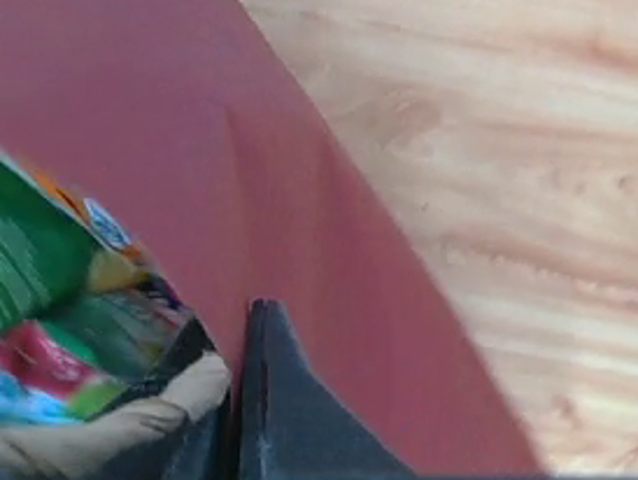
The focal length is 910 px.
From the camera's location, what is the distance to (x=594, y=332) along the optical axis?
0.440 m

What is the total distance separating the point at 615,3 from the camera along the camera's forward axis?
451 millimetres

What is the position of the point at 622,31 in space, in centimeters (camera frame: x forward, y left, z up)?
(45.0, -15.0, 10.4)

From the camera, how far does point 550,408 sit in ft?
1.429

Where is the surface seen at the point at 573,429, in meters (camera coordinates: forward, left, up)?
(0.436, -0.120, -0.089)

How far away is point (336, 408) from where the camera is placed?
0.316ft

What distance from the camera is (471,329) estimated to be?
43.4cm

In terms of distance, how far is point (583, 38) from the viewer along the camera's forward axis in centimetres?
44.8

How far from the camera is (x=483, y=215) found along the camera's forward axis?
0.438m

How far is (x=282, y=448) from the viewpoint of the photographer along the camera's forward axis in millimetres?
84

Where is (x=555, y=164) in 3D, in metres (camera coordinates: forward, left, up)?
(0.443, -0.114, 0.037)

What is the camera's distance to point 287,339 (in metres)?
0.122
